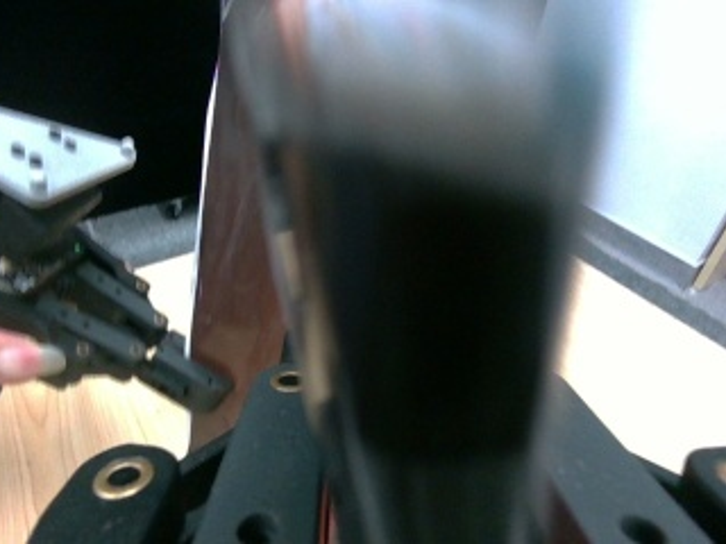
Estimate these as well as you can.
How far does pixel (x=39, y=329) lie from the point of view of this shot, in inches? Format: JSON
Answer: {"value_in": 7.6}
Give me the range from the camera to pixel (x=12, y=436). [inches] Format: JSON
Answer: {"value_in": 12.1}
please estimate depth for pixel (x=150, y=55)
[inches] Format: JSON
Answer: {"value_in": 47.2}
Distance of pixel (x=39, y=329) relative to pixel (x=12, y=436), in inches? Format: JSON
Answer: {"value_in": 6.7}
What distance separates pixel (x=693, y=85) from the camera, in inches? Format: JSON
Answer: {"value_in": 49.6}
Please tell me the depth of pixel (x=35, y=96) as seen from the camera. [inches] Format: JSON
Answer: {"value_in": 43.7}
